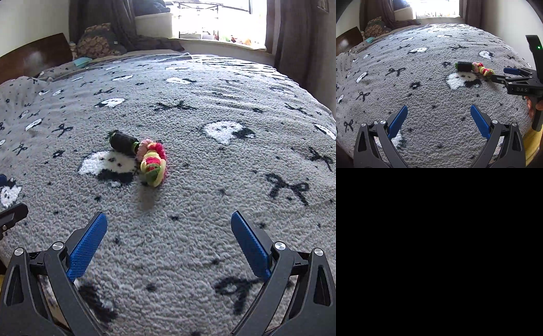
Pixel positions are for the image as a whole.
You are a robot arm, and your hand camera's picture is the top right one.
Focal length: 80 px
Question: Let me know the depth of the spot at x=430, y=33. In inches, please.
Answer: It's 19.8 in away.

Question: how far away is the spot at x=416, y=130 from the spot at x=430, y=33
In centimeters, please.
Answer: Estimated: 59.5 cm.

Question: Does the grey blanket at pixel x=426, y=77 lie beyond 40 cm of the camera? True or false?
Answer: False.

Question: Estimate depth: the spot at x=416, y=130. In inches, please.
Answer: 4.7 in or so.

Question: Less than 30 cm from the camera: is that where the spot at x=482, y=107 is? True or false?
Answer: True.

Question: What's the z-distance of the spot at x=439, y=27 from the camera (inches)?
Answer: I'd estimate 26.8 in.

